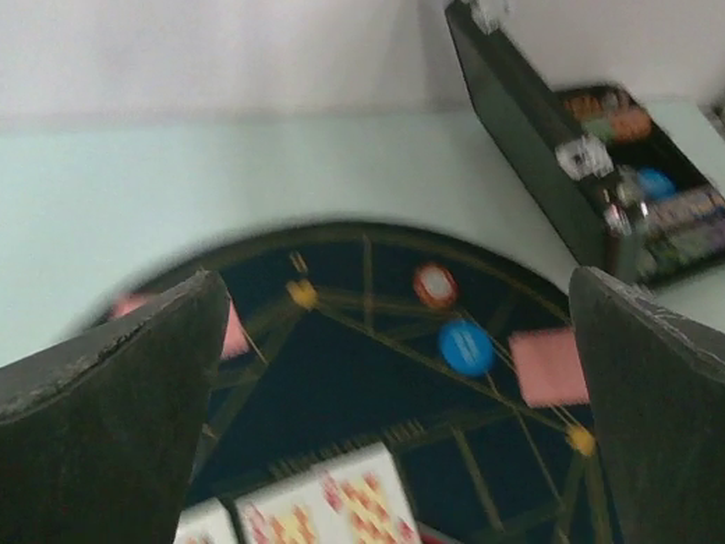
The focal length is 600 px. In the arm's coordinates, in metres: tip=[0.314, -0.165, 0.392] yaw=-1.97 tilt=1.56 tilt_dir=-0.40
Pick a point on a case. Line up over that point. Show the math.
Case: pixel (568, 154)
Spot straight below the gripper: below the picture
Offset right in the picture ≈ 0.165 m
Offset up in the picture ≈ 0.239 m
Picture right, in the arm's axes = (cos(yaw), sin(yaw)) = (cos(-1.97), sin(-1.97)) = (-0.389, -0.921)
Picture up, in the arm's axes = (-sin(yaw), cos(yaw)) = (0.921, -0.389)
Move = offset right · picture right + offset up · picture up = 0.165 · (-0.389, -0.921) + 0.239 · (0.921, -0.389) = (0.156, -0.245) m
Target = tip + move = (0.314, -0.165) + (0.156, -0.245) = (0.470, -0.410) m
Distance to move = √(0.156² + (-0.245)²) = 0.290 m
Lined up before the move (within 0.02 m)? 0.290 ≥ 0.02, so no
